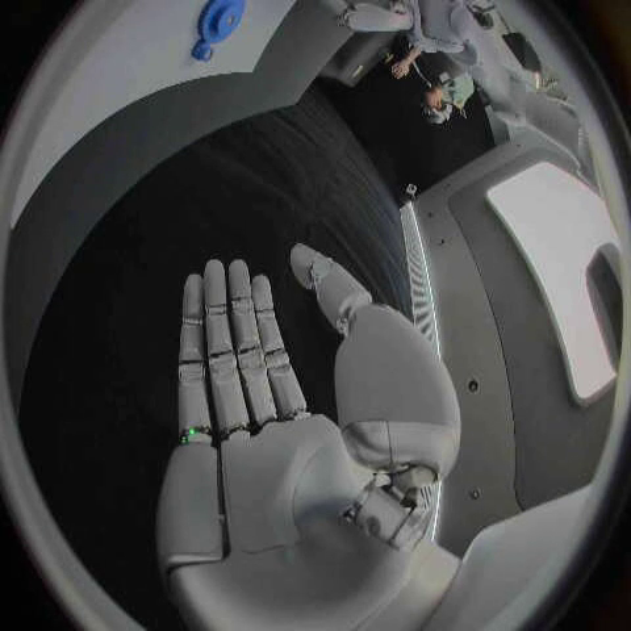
What distance separates the point at <335, 212> from the camera?
46.0 inches
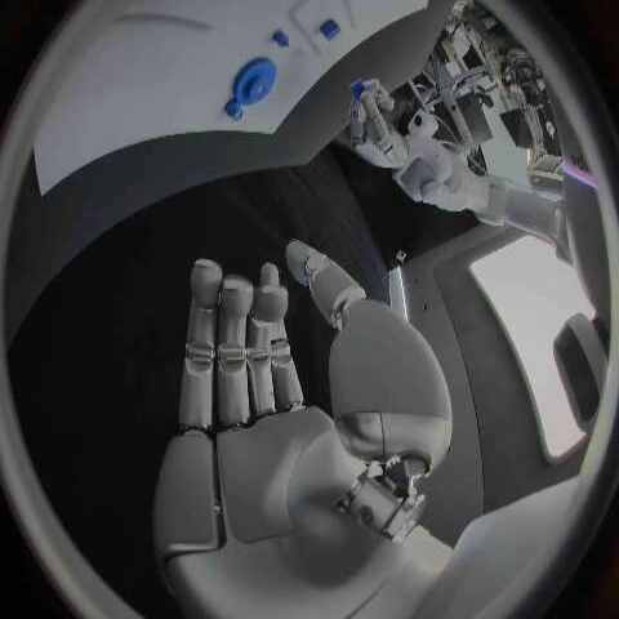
What distance separates the point at <174, 157> from the camera?
6.7 inches
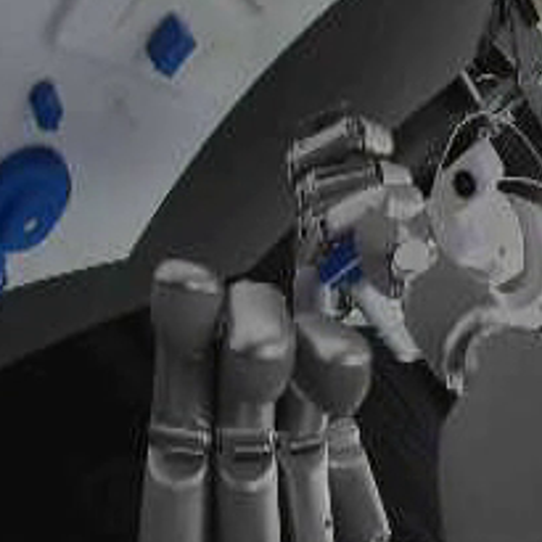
What distance separates the point at <112, 202> from the camera?
11.2 inches
